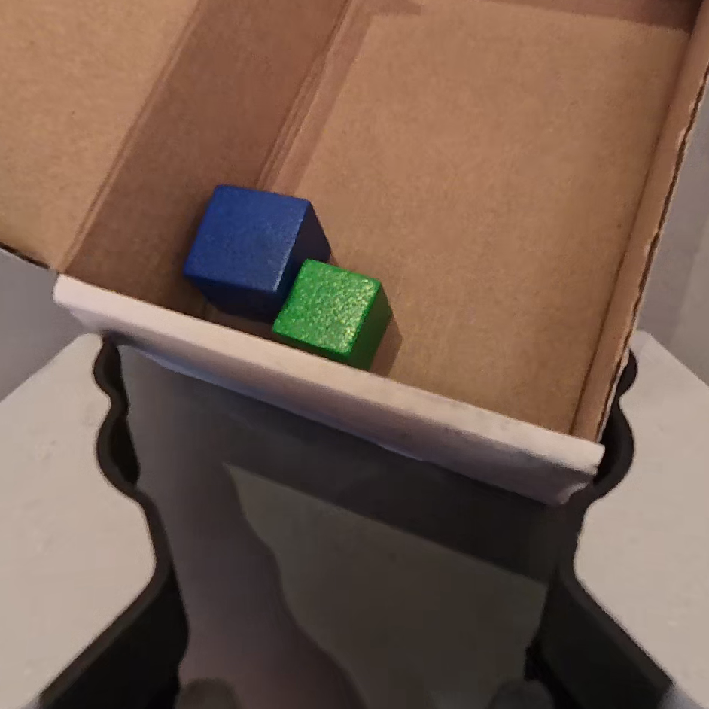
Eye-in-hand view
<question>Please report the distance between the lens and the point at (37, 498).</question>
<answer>It's about 82 mm away.</answer>
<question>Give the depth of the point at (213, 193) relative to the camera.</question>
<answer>The point at (213, 193) sits about 151 mm away.</answer>
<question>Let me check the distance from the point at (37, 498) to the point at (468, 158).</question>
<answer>136 mm or so.</answer>
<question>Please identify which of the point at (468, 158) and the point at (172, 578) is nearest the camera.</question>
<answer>The closer one is the point at (172, 578).</answer>
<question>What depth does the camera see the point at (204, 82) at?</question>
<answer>It's roughly 144 mm from the lens.</answer>
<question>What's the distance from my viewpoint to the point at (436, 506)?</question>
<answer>It's about 144 mm away.</answer>
